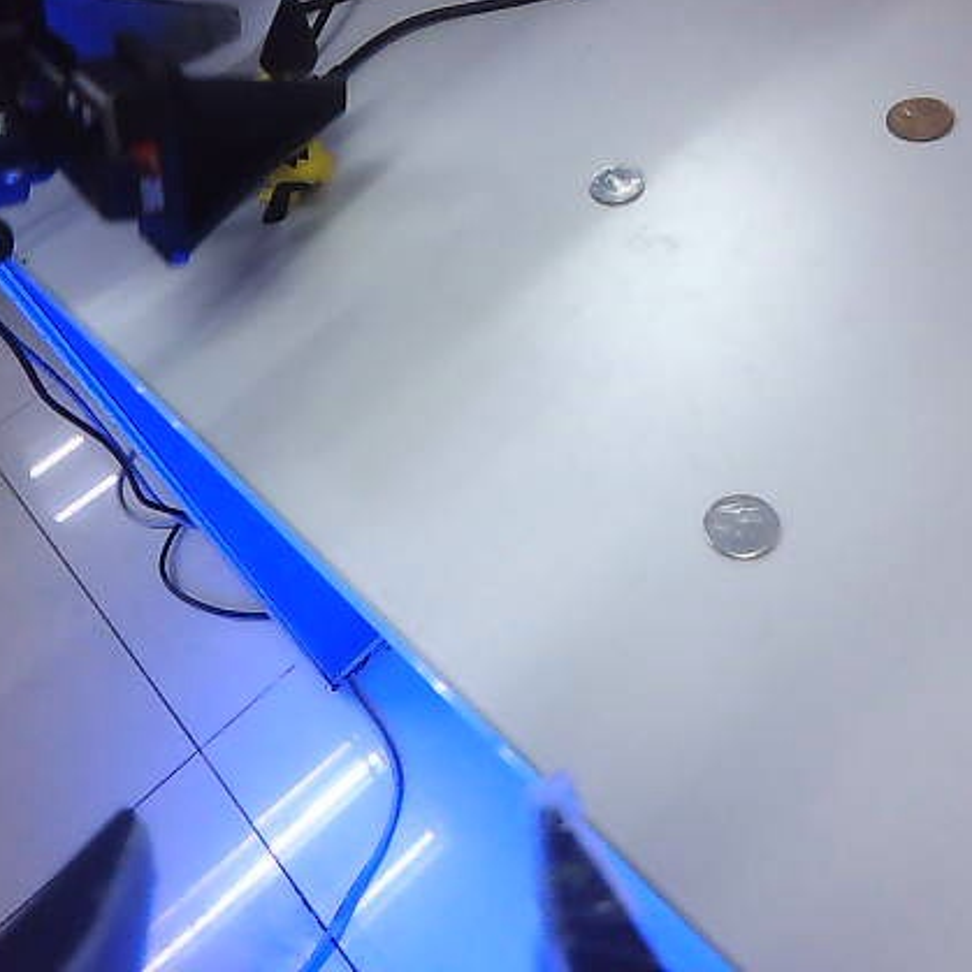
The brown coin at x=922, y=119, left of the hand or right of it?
Right.
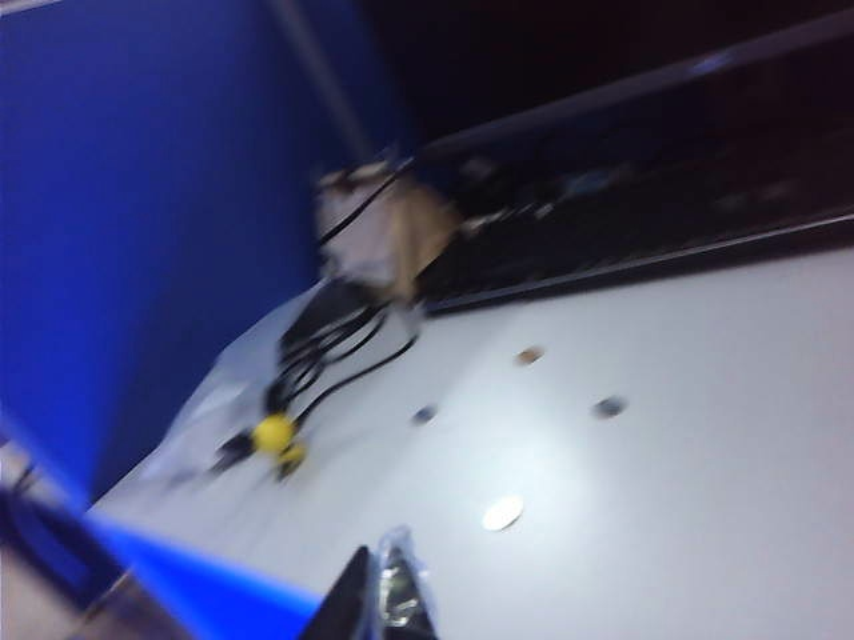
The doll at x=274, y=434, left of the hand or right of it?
Left.
